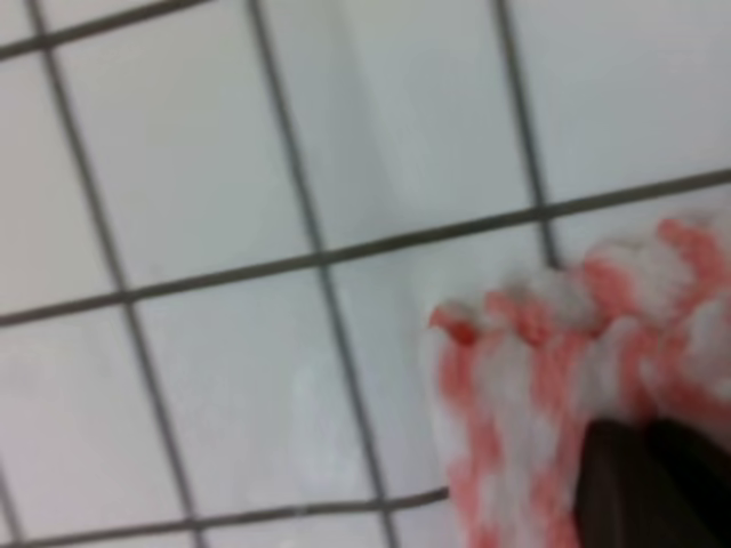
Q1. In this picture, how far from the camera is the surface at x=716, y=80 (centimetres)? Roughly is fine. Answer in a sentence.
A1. The surface at x=716, y=80 has a depth from the camera of 11cm.

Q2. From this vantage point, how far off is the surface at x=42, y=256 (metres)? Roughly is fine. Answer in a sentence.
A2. The distance from the camera to the surface at x=42, y=256 is 0.13m.

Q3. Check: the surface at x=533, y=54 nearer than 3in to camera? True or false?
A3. False.

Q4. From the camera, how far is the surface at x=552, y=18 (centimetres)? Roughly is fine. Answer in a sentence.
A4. Measured from the camera, the surface at x=552, y=18 is 11cm away.

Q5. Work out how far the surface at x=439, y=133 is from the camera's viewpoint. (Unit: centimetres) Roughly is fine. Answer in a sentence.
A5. Looking through the camera, the surface at x=439, y=133 is about 12cm away.

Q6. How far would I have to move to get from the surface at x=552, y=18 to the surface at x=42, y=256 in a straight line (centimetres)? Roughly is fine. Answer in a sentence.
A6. The direct distance between the surface at x=552, y=18 and the surface at x=42, y=256 works out to 10cm.

